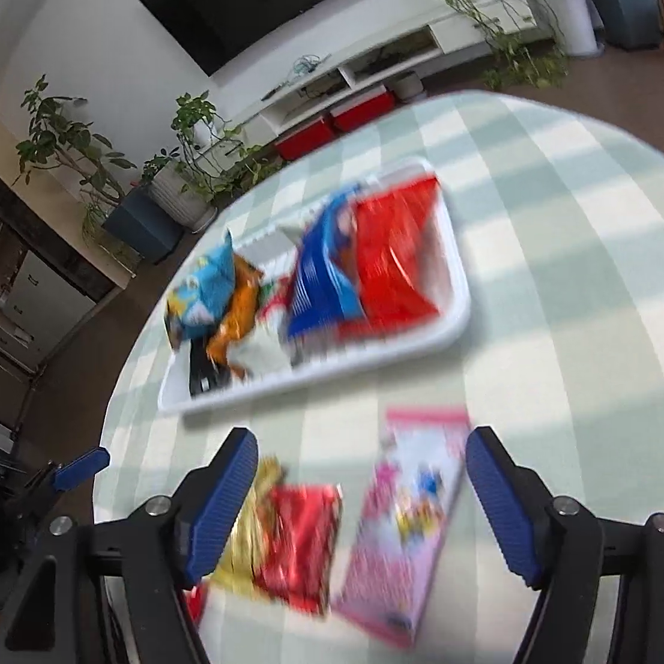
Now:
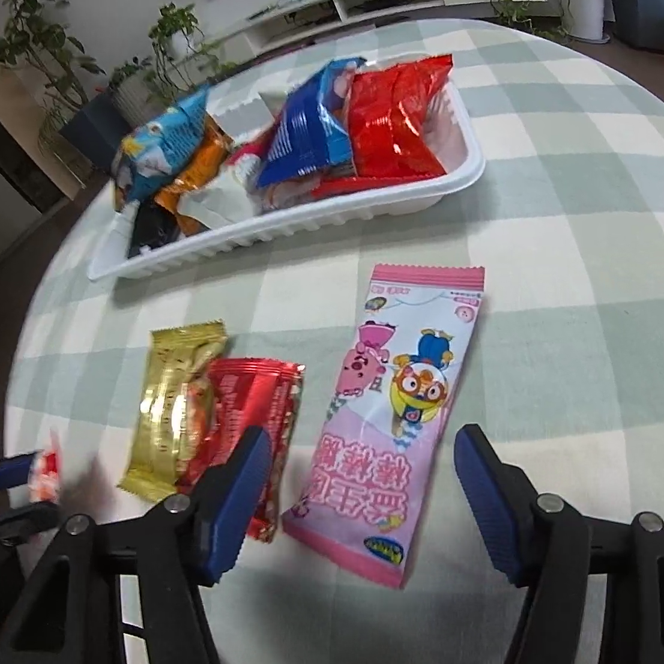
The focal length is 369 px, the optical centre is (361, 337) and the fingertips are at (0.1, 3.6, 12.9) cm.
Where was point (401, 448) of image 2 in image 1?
[408, 559]
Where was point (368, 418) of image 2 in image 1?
[385, 535]
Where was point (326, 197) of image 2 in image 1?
[344, 343]
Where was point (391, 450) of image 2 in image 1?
[401, 560]
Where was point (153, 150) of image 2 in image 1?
[195, 306]
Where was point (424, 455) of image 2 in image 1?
[426, 561]
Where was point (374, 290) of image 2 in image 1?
[387, 429]
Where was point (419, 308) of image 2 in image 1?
[419, 445]
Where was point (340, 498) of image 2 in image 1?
[367, 591]
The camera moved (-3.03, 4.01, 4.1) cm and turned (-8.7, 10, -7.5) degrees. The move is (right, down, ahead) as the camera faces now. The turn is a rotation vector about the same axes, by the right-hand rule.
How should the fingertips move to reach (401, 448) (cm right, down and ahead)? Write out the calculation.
Match in image 1: (408, 559)
Lens distortion: noticeable, but triangulation still works here
Without the rotation = (408, 559) rotated by (8.7, -10, 7.5) degrees = (319, 488)
Shift in x = 319 - 401 = -82 px
Pixels from centre = 319 - 361 = -42 px
Depth = (focal length × move right - pixels from centre × move ahead) / shift = (369 × (-3.03) - (-42) × 4.1) / (-82) = (-1118.07 - (-172.2)) / (-82) = -945.87 / (-82) = 11.5 cm
Right of the camera = (x - centre x) × depth / focal length = (401 - 361) × 11.5 / 369 = 1.2 cm
Down from the camera = (y - centre y) × depth / focal length = (448 - 337) × 11.5 / 369 = 3.5 cm
From the fingertips = (right, down, depth) - fingertips = (1.2, 3.5, 11.5) - (0.1, 3.6, 12.9) = (1.1, -0.1, -1.4) cm
If I closed now, would that point be between the fingertips? yes
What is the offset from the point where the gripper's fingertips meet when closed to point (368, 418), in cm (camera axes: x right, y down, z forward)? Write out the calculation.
Match in image 1: (385, 535)
Lens distortion: noticeable, but triangulation still works here
Without the rotation = (385, 535) rotated by (8.7, -10, 7.5) degrees = (300, 467)
Shift in x = 300 - 368 = -68 px
Pixels from centre = 300 - 361 = -61 px
Depth = (focal length × move right - pixels from centre × move ahead) / shift = (369 × (-3.03) - (-61) × 4.1) / (-68) = (-1118.07 - (-250.1)) / (-68) = -867.97 / (-68) = 12.8 cm
Right of the camera = (x - centre x) × depth / focal length = (368 - 361) × 12.8 / 369 = 0.2 cm
Down from the camera = (y - centre y) × depth / focal length = (418 - 337) × 12.8 / 369 = 2.8 cm
From the fingertips = (right, down, depth) - fingertips = (0.2, 2.8, 12.8) - (0.1, 3.6, 12.9) = (0.1, -0.8, -0.1) cm
If I closed now, would that point be between the fingertips? yes
